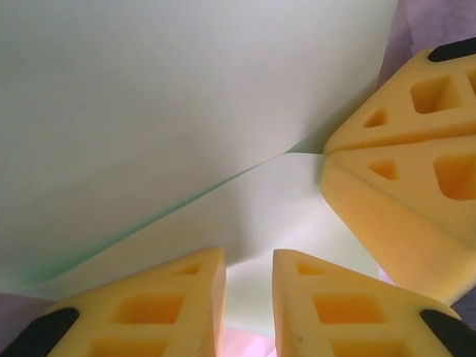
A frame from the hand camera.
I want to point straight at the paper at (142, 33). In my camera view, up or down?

Up

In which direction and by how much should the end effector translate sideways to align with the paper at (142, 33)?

Left: 1.6 centimetres

